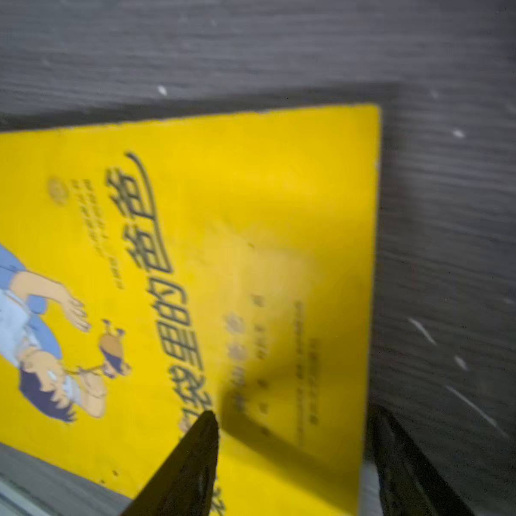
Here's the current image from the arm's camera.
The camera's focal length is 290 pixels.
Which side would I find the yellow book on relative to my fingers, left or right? Left.
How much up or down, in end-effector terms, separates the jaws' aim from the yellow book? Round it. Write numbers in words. Four centimetres up.
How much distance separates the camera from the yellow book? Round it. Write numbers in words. Nine centimetres.
